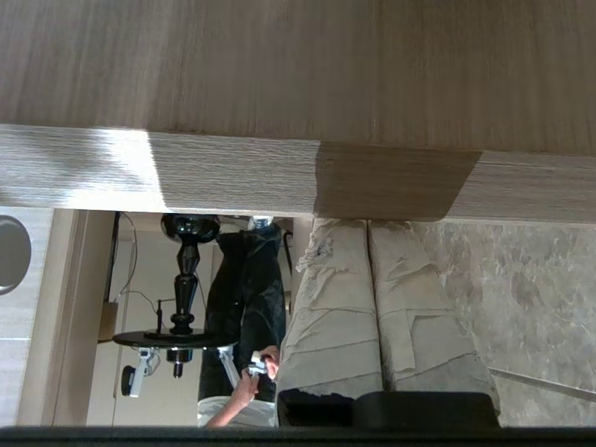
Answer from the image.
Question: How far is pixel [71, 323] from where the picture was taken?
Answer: Pixel [71, 323] sits about 123 cm away.

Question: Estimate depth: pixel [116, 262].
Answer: Pixel [116, 262] sits about 169 cm away.

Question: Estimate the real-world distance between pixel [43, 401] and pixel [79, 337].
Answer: It comes to 22 cm.

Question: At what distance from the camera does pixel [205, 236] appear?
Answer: 142 cm from the camera.

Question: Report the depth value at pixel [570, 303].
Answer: Roughly 24 cm.

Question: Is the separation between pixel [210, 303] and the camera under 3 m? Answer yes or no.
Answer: Yes.

